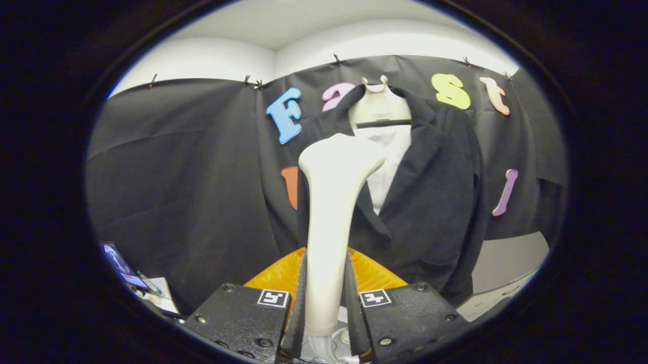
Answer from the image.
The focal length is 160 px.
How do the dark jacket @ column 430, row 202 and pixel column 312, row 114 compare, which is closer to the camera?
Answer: dark jacket @ column 430, row 202
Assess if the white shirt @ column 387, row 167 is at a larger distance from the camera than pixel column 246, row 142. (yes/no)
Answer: no
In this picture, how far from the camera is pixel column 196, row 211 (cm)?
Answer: 61
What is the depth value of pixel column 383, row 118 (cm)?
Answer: 30
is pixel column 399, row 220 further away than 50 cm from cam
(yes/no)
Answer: no
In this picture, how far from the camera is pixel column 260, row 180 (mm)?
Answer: 927
